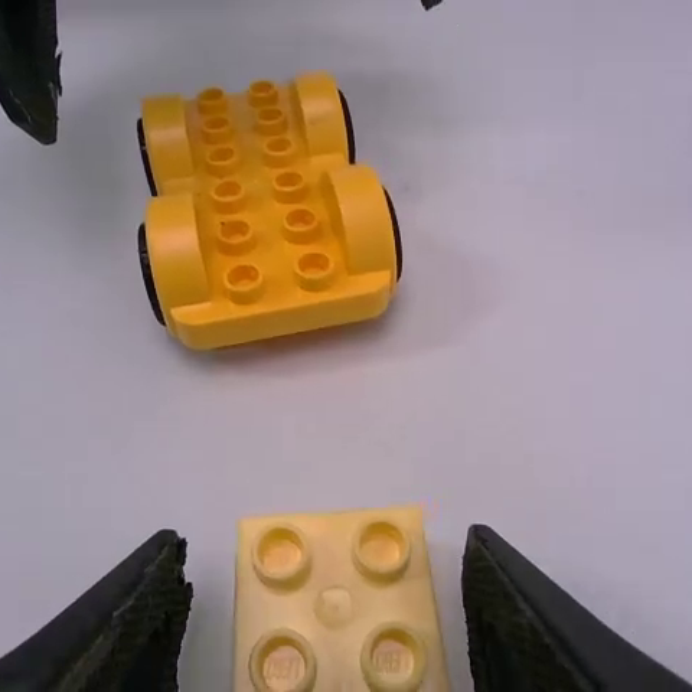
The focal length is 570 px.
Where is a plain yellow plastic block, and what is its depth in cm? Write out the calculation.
Location: (336, 606)
Edges: (235, 599), (434, 599)
Size in pixels = 434 - 235 = 199 px
Real size ~ 3.1 cm
Depth = focal length * real size / size in pixels = 570 * 3.1 / 199 = 8.9 cm
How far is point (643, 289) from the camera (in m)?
0.153
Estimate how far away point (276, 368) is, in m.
0.142
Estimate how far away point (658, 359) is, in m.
0.138
